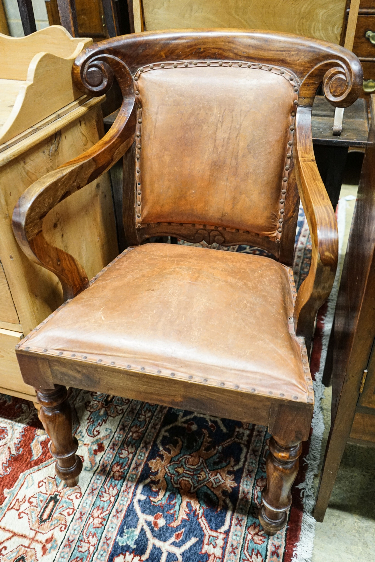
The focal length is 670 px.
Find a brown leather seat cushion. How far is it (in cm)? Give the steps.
Pixel: (186, 320)
Endpoints: (53, 313), (301, 340)
Apparent size = sqrt((301 - 53)^2 + (340 - 313)^2) = 249 px
True size ≈ 46.5 cm
Depth = focal length * true size / apparent size = 670 * 46.5 / 249 = 125.1 cm
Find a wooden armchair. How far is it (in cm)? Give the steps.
Pixel: (195, 191)
Endpoints: (73, 485), (229, 33)
Apparent size = sqrt((229 - 73)^2 + (485 - 33)^2) = 478 px
True size ≈ 96.4 cm
Depth = focal length * true size / apparent size = 670 * 96.4 / 478 = 135.1 cm
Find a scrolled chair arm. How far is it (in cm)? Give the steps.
Pixel: (316, 190)
Endpoints: (309, 343), (327, 62)
Apparent size = sqrt((327 - 309)^2 + (343 - 62)^2) = 282 px
True size ≈ 52.2 cm
Depth = focal length * true size / apparent size = 670 * 52.2 / 282 = 124.0 cm
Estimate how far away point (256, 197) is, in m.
1.413
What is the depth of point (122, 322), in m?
1.247
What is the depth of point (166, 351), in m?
1.204
